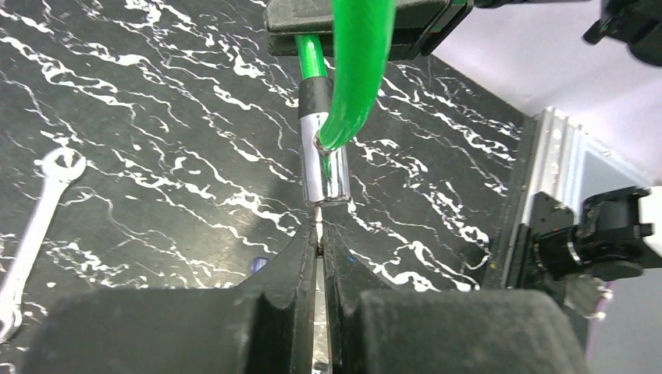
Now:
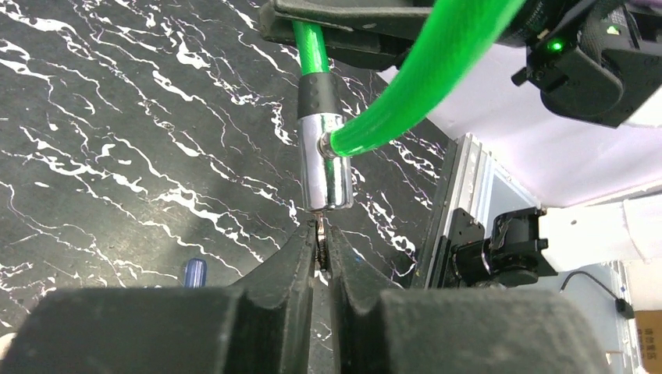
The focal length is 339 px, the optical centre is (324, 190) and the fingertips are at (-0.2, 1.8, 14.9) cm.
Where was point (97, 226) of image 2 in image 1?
[176, 230]
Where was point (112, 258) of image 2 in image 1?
[189, 258]
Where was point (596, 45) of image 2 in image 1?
out of view
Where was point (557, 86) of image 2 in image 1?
[644, 34]
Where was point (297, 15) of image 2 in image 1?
[290, 31]
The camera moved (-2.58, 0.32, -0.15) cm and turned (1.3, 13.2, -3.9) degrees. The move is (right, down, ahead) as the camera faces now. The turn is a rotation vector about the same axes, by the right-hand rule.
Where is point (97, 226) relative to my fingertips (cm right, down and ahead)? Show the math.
Match in image 1: (176, 230)
Lens distortion: small
Without the rotation = (176, 230) rotated by (-1.3, -13.2, 3.9) degrees = (67, 230)
Disparity in x = 67 − 97 = -30 px
Pixels from centre = 67 − 324 = -257 px
Depth = (focal length × move right − pixels from centre × move ahead) / disparity = (339 × (-2.58) − (-257) × (-0.15)) / (-30) = (-874.62 − 38.55) / (-30) = -913.17 / (-30) = 30.4 cm
Right of the camera ≈ -20.6 cm
Down from the camera ≈ 3.3 cm
From the fingertips = (right, down, depth) − fingertips = (-20.6, 3.3, 30.4) − (-0.2, 1.8, 14.9) = (-20.4, 1.5, 15.5) cm
Is that point where the fingertips would close? no
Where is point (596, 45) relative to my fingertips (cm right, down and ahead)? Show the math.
Match in image 1: out of view, so can't triangulate
Depth by eye ≈ 20.9 cm
Right of the camera ≈ 17.0 cm
Down from the camera ≈ -9.1 cm
From the fingertips = (right, down, depth) − fingertips = (17.0, -9.1, 20.9) − (-0.2, 1.8, 14.9) = (17.2, -10.9, 6.0) cm
Is that point where the fingertips would close? no
